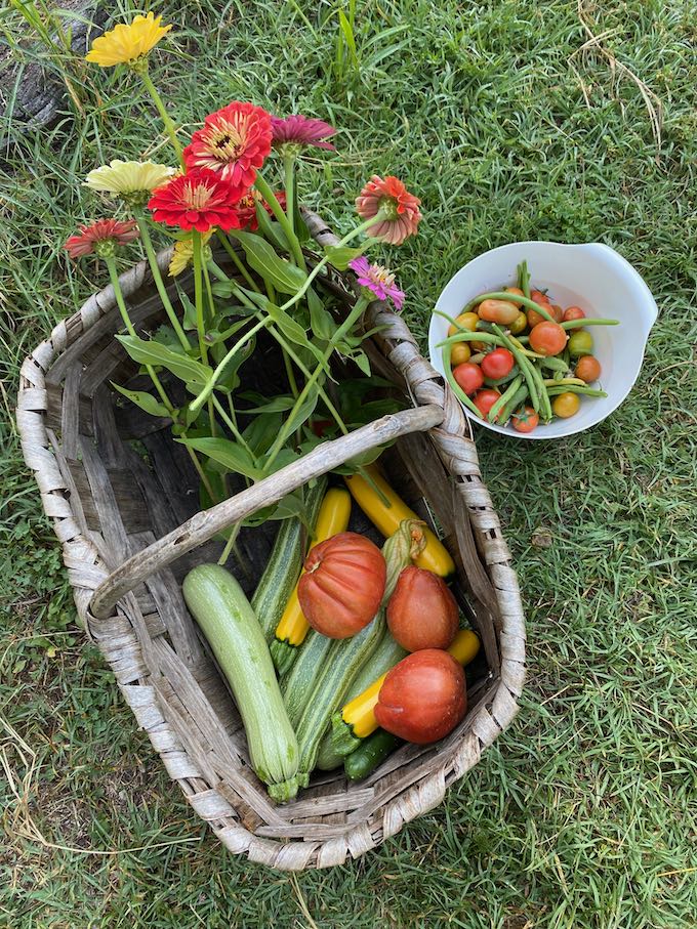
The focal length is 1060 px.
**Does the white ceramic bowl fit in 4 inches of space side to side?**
No.

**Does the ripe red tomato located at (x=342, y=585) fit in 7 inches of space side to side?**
Yes.

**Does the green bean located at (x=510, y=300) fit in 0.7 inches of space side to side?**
Yes.

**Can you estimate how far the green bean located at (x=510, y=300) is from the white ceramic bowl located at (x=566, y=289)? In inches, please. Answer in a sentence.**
My estimate is 2.3 inches.

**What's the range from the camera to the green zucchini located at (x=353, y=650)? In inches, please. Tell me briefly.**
Roughly 34.7 inches from the viewpoint.

